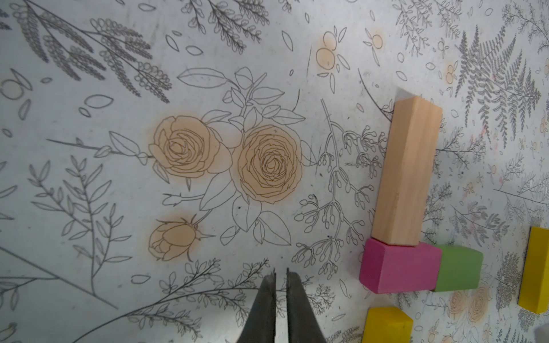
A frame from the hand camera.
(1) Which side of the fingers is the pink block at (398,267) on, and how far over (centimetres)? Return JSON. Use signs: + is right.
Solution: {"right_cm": 7.7}
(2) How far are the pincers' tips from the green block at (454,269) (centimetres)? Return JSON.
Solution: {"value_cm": 14.8}
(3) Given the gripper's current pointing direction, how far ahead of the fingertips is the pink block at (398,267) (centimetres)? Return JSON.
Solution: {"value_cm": 2.1}
